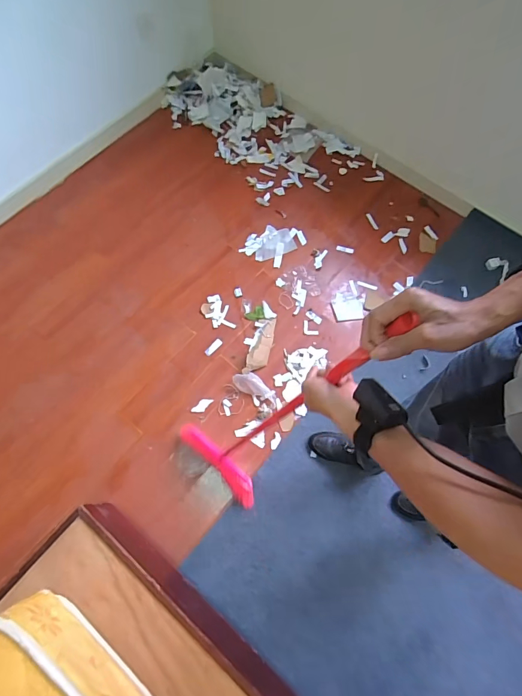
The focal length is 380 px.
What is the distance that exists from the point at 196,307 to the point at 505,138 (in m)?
1.37

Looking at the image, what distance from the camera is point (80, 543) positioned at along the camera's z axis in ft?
3.27

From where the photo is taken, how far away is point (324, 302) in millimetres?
1598

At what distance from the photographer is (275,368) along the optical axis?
1461 mm

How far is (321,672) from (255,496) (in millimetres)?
518

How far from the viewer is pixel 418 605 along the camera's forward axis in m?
1.20

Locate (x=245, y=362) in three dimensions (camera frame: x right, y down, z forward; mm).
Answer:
(-59, 56, 1450)

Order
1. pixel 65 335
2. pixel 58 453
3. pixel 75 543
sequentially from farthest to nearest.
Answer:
pixel 65 335, pixel 58 453, pixel 75 543

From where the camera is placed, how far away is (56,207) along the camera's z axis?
5.530 ft

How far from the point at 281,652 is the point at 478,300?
120.2cm

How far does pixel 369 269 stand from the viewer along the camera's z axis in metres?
1.65

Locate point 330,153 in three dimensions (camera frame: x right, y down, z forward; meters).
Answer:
(0.340, -0.959, 1.861)

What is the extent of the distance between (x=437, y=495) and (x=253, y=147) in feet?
6.19

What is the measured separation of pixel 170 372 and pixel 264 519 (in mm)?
626

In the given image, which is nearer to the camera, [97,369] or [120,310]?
[97,369]

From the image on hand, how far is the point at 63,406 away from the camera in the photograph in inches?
54.52

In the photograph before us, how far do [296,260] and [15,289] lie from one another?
1235 mm

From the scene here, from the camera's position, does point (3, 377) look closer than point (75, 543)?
No

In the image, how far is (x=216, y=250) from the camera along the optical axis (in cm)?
164.5

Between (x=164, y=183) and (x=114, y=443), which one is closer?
(x=114, y=443)

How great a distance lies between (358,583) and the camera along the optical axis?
121.6 centimetres

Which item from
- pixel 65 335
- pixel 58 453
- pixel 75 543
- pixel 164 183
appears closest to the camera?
pixel 75 543

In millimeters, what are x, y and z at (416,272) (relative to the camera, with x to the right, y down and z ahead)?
(676, -328, 1639)
